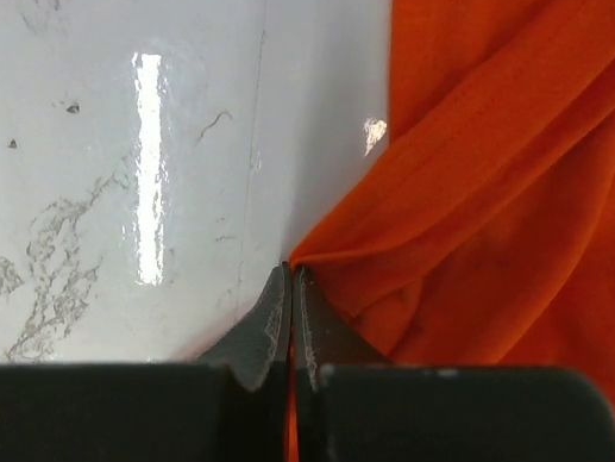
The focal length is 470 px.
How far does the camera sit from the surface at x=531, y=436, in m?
Approx. 0.031m.
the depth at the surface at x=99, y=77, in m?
Approx. 0.128m.
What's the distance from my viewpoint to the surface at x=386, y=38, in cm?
Approx. 12.5cm.
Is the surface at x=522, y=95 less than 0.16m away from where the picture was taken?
Yes.
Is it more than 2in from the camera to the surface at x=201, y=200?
Yes.
